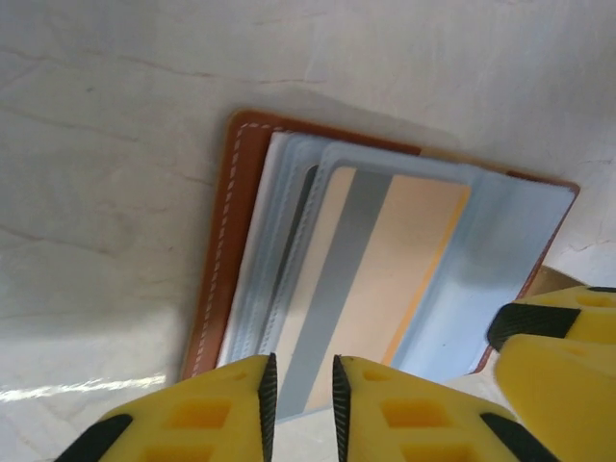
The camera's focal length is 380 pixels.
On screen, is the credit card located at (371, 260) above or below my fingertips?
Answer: Above.
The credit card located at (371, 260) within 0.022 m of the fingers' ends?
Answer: Nope.
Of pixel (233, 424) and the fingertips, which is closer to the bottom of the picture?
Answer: Pixel (233, 424).
